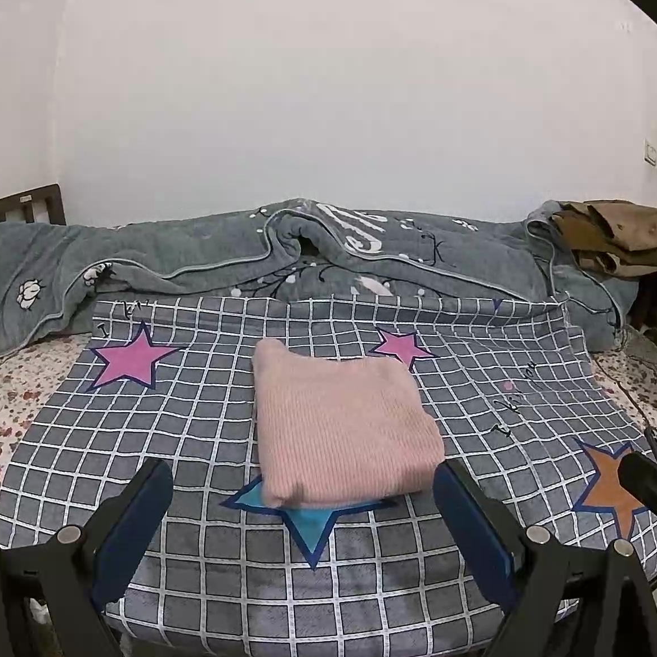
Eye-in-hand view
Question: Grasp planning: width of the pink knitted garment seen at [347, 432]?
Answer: roughly 18.3 cm

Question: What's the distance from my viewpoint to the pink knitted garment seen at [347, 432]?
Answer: 34.4 cm from the camera.

